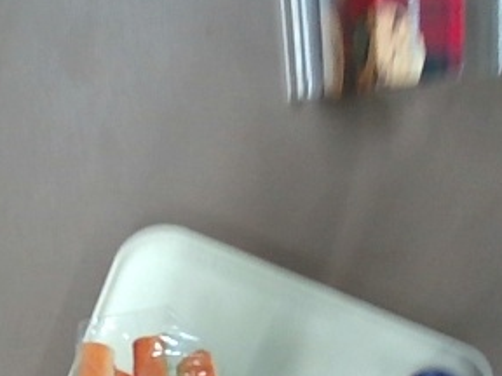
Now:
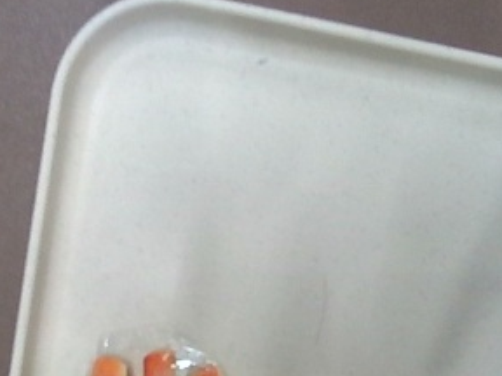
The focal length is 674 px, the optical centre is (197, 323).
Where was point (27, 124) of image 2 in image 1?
[96, 269]
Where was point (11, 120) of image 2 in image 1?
[89, 266]
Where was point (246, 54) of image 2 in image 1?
[207, 259]
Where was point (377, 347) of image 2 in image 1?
out of view
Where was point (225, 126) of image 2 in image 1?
[191, 289]
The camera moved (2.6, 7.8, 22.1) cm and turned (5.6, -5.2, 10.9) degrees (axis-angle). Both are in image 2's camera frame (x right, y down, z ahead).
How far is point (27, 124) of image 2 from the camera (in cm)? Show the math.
Match in image 1: (96, 269)
Lens distortion: small
With the camera's turn undone = (96, 269) rotated by (-5.6, 5.2, -10.9) degrees = (156, 349)
Disparity in y = 349 − 124 = 225 px
Pixels from centre = 349 − 323 = 26 px
Depth = (focal length × move down − pixels from centre × move ahead) ÷ disparity = (674 × 7.8 − 26 × 22.1) ÷ 225 = (5257.2 − 574.6) ÷ 225 = 4682.6 ÷ 225 = 20.8 cm
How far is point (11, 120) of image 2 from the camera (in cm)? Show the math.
Match in image 1: (89, 266)
Lens distortion: small
With the camera's turn undone = (89, 266) rotated by (-5.6, 5.2, -10.9) degrees = (148, 347)
Disparity in y = 347 − 120 = 227 px
Pixels from centre = 347 − 323 = 24 px
Depth = (focal length × move down − pixels from centre × move ahead) ÷ disparity = (674 × 7.8 − 24 × 22.1) ÷ 227 = (5257.2 − 530.4) ÷ 227 = 4726.8 ÷ 227 = 20.8 cm
